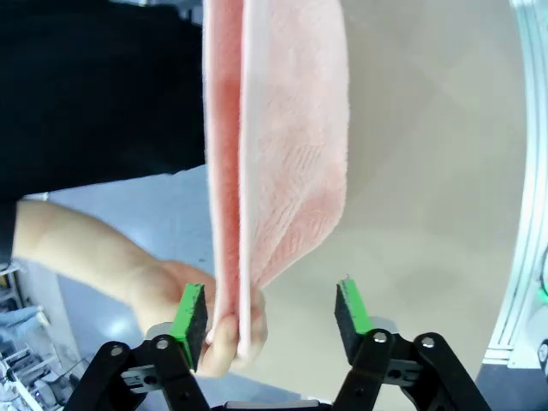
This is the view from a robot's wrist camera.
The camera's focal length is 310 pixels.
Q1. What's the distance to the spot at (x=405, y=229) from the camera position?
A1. 0.497 metres

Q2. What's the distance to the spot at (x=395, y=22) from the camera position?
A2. 0.436 metres

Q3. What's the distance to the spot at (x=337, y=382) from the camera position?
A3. 0.603 metres

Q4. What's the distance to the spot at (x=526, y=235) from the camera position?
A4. 0.518 metres

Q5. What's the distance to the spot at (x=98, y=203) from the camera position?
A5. 2.154 metres

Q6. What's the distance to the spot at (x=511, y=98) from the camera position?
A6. 0.381 metres

